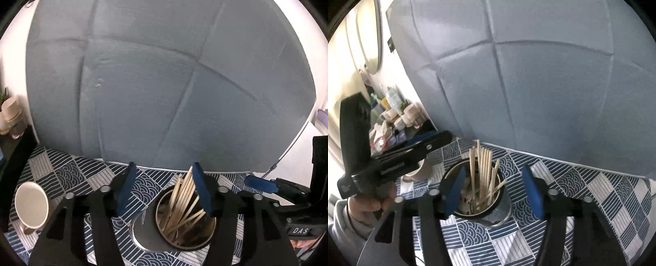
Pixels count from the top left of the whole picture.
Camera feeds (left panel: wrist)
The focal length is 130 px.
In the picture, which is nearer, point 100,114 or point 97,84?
point 97,84

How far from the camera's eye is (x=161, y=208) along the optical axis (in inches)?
6.31

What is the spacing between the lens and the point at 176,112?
253 mm

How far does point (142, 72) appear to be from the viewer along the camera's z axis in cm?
19.4

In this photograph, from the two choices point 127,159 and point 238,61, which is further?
point 127,159

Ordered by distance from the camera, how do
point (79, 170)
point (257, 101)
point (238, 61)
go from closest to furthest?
1. point (238, 61)
2. point (257, 101)
3. point (79, 170)

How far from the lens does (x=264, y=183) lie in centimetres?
13.0

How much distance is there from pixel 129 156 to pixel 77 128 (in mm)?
157

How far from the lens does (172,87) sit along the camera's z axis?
0.217 meters

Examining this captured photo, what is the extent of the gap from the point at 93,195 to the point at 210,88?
24.7cm

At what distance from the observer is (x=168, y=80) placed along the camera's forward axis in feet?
0.681

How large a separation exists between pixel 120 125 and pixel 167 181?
22.1 centimetres

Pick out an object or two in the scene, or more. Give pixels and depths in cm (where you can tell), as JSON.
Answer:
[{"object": "round metal holder", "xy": [164, 231]}, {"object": "cream mug", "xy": [30, 206]}, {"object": "blue patterned tablecloth", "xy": [68, 176], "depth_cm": 24.5}, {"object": "grey padded backrest", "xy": [164, 92], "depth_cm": 22.2}]

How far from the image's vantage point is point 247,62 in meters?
0.189

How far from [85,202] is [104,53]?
0.210 meters

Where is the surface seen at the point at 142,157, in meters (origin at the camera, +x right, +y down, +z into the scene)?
(-0.058, 0.068, 0.338)

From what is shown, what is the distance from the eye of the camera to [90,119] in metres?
0.240

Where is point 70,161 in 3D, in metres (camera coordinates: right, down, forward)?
(-0.261, 0.078, 0.279)
